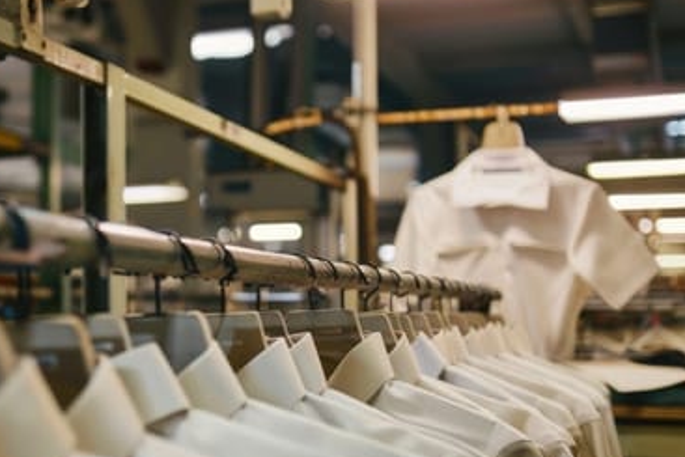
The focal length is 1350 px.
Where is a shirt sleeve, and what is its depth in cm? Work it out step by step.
Position in the image: (609, 252)
Edge pixels: (585, 185), (631, 297)
Apparent size = √((631 - 585)² + (297 - 185)²) = 121 px
True size ≈ 22.9 cm
Depth = focal length × true size / apparent size = 1350 × 22.9 / 121 = 255.5 cm
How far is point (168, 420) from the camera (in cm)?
127.5
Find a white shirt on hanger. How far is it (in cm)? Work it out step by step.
Position in the image: (525, 241)
Edge pixels: (411, 198), (644, 284)
Apparent size = √((644 - 411)² + (284 - 198)²) = 248 px
True size ≈ 47.9 cm
Depth = focal length × true size / apparent size = 1350 × 47.9 / 248 = 260.7 cm
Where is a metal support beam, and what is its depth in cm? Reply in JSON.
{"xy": [364, 137], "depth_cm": 274.1}
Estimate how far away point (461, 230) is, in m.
2.640
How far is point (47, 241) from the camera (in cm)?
123.2
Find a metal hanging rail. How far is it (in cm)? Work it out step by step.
Position in the image: (411, 116)
Edge pixels: (265, 127), (557, 109)
Apparent size = √((557 - 265)² + (127 - 109)²) = 293 px
True size ≈ 58.0 cm
Depth = focal length × true size / apparent size = 1350 × 58.0 / 293 = 267.2 cm
